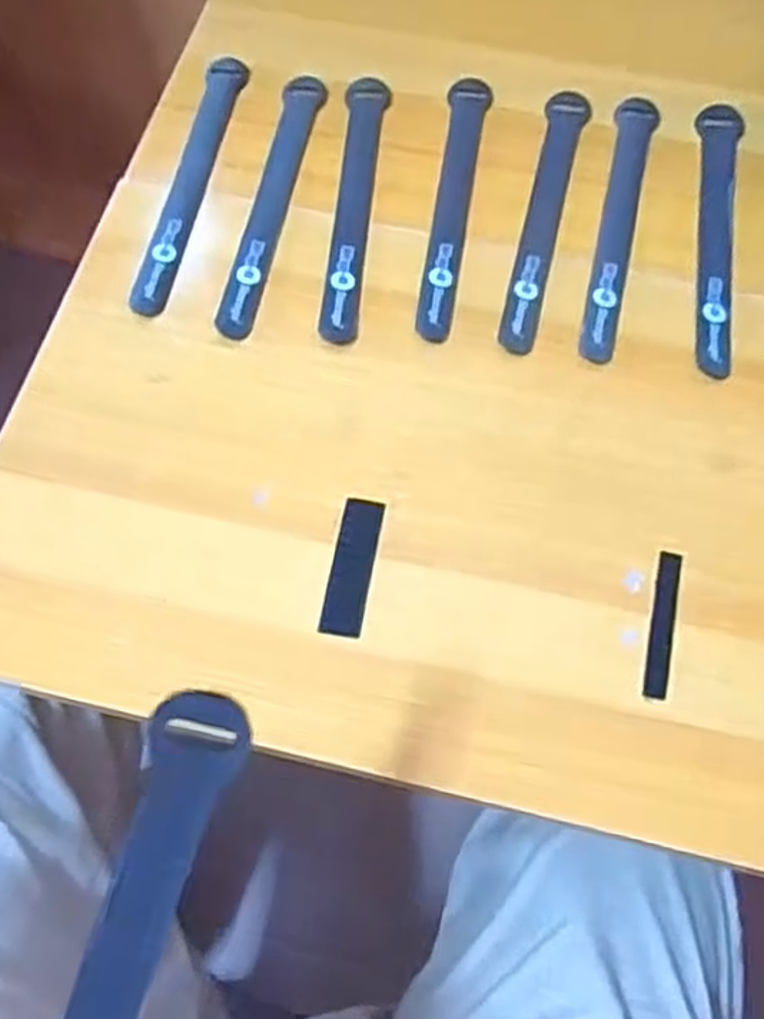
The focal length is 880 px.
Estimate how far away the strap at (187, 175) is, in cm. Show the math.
Opposite edges: (233, 57), (139, 315)
Physical span ≈ 15.9 cm
Span in pixels = sqrt((233 - 139)^2 + (315 - 57)^2) = 275 px
Depth = focal length * physical span / span in pixels = 880 * 15.9 / 275 = 50.9 cm
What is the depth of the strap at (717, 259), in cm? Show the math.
Opposite edges: (718, 105), (718, 380)
Physical span ≈ 15.3 cm
Span in pixels = 380 - 105 = 275 px
Depth = focal length * physical span / span in pixels = 880 * 15.3 / 275 = 49.0 cm
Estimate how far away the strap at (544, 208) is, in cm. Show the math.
Opposite edges: (572, 92), (516, 355)
Physical span ≈ 15.2 cm
Span in pixels = sqrt((572 - 516)^2 + (355 - 92)^2) = 269 px
Depth = focal length * physical span / span in pixels = 880 * 15.2 / 269 = 49.7 cm
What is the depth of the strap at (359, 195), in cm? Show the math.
Opposite edges: (369, 78), (337, 345)
Physical span ≈ 15.3 cm
Span in pixels = sqrt((369 - 337)^2 + (345 - 78)^2) = 269 px
Depth = focal length * physical span / span in pixels = 880 * 15.3 / 269 = 50.1 cm
